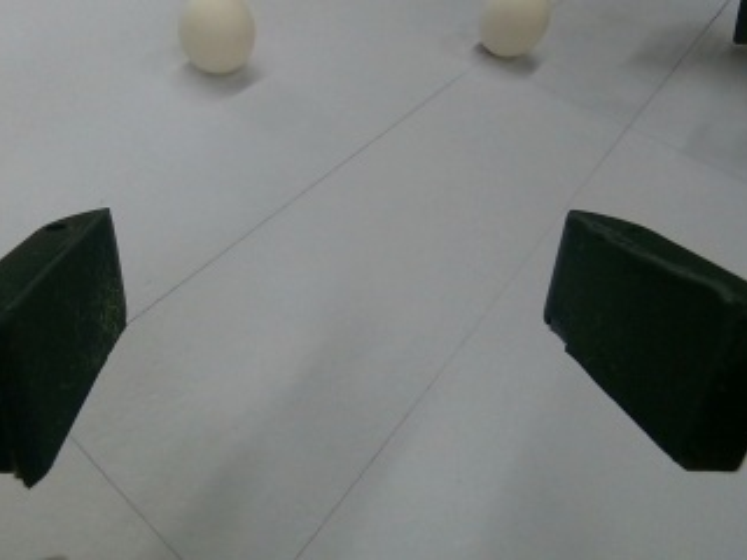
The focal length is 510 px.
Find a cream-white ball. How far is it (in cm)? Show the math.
Position in the image: (208, 33)
Edge pixels: (180, 37), (253, 37)
Apparent size = 253 − 180 = 73 px
True size ≈ 3.6 cm
Depth = focal length × true size ÷ apparent size = 510 × 3.6 ÷ 73 = 25.2 cm
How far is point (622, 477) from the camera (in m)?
0.157
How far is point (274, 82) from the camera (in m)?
0.273
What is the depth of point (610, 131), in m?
0.278
